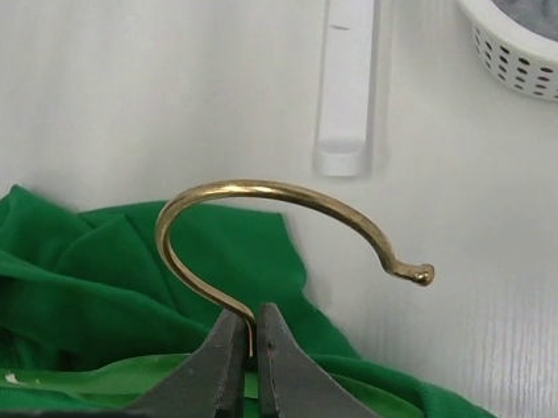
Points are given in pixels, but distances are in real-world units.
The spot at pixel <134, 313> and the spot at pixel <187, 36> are 9 inches apart.
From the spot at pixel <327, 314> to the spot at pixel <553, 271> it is 5 inches.
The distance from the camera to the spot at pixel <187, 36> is 15 inches.
